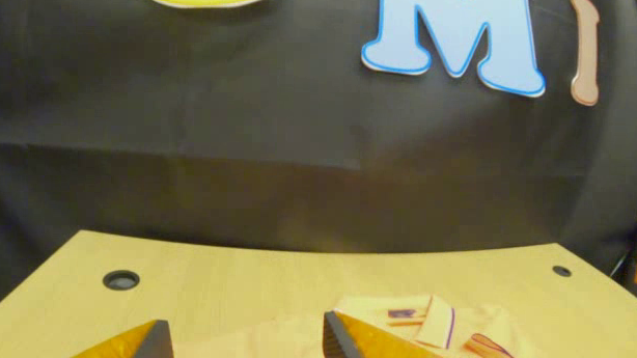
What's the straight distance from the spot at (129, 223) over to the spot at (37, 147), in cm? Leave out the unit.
27.0
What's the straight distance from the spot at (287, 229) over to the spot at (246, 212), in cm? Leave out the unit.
8.7
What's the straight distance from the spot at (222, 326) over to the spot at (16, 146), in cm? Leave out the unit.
59.4
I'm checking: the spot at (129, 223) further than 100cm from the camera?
No
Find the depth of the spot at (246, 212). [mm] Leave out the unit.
591
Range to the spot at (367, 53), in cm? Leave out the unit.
54.6
